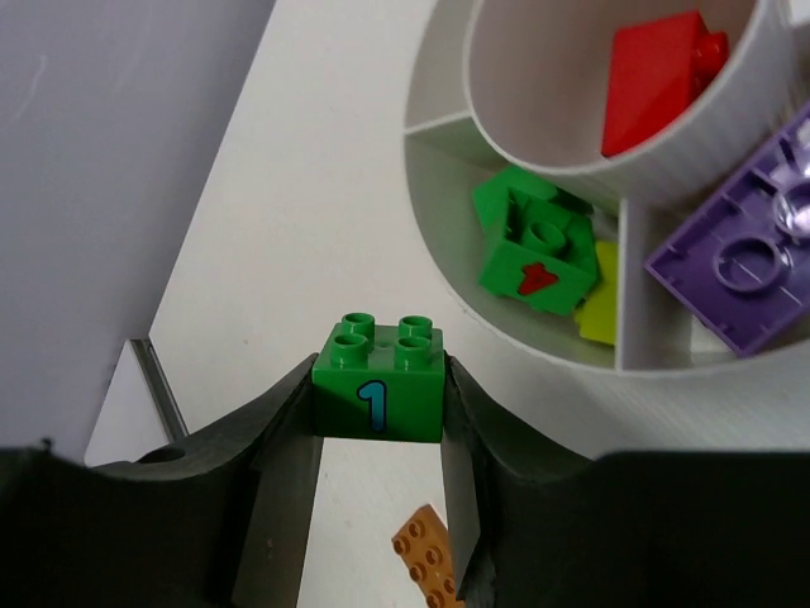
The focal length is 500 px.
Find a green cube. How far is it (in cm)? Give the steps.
Location: (377, 374)
Endpoints: (312, 374), (443, 380)
Size in pixels = √((443 - 312)² + (380 - 374)²) = 131 px
Physical size ≈ 3.3 cm
Depth = focal length × physical size / size in pixels = 500 × 3.3 / 131 = 12.6 cm
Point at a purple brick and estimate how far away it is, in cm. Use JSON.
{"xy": [735, 262], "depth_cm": 11.6}
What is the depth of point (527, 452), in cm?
7.8
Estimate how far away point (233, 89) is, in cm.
45.8
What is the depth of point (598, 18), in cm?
12.7
